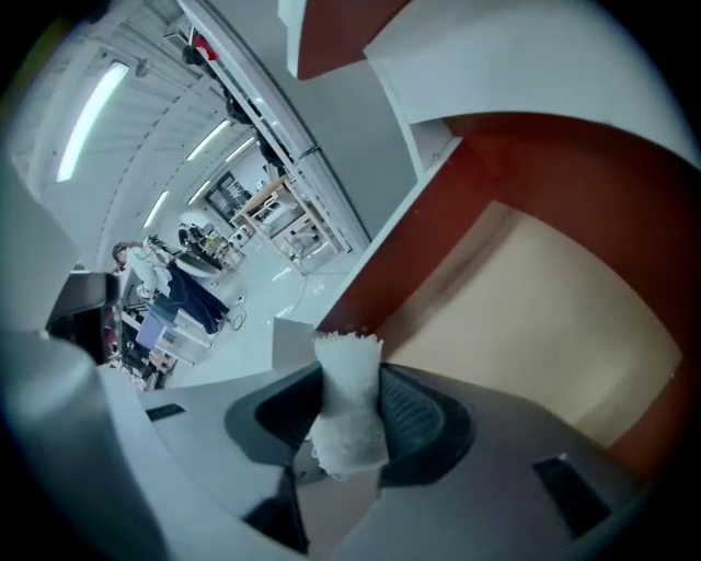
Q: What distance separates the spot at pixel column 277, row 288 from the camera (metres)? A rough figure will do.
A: 1.56
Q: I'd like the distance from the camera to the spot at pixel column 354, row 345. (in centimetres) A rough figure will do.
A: 10
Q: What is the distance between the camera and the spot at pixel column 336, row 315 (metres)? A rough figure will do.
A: 0.20
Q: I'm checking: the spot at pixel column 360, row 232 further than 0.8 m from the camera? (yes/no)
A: no
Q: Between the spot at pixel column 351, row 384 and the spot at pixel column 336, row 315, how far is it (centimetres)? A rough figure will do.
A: 12
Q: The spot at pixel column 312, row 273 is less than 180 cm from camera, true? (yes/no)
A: yes
